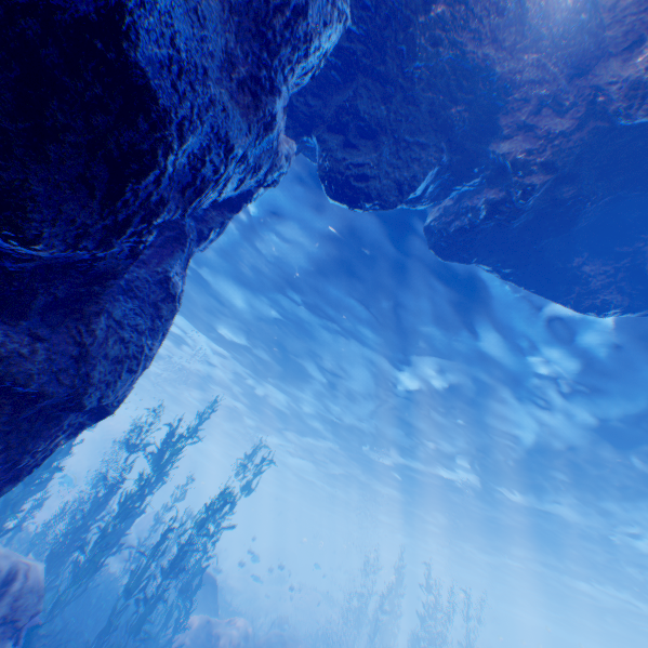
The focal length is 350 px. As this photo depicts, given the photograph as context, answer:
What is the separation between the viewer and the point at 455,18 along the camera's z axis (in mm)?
4590

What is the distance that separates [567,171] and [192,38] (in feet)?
18.9

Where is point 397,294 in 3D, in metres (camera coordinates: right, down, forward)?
(2.50, -0.97, 11.80)

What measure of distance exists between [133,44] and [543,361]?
12848 mm

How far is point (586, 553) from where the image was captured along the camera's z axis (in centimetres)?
2281

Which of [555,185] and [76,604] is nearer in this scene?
[555,185]

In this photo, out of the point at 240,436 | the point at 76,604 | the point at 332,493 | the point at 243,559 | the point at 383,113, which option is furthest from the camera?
the point at 332,493

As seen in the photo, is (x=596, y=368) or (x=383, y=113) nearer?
(x=383, y=113)

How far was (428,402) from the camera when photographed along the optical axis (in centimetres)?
1635

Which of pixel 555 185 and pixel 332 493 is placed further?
pixel 332 493

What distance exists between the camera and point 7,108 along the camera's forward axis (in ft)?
6.35

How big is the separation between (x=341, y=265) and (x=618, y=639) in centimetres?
5933

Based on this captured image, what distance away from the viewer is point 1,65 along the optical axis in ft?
6.09

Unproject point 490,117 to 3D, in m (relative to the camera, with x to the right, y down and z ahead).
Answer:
(2.65, -3.27, 5.58)

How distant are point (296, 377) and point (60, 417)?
54.9 feet

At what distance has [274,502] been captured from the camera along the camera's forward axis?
73.9 metres

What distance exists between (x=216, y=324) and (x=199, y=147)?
1692 cm

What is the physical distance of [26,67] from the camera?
1.90 m

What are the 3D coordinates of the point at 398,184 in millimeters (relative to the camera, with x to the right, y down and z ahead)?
(1321, -2462, 6200)

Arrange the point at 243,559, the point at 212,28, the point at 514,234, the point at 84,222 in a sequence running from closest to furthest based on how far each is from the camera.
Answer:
1. the point at 84,222
2. the point at 212,28
3. the point at 514,234
4. the point at 243,559

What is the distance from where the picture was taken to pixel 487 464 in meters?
18.8

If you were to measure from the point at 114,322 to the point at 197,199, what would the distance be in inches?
63.5

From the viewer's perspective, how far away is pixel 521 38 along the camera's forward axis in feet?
15.1
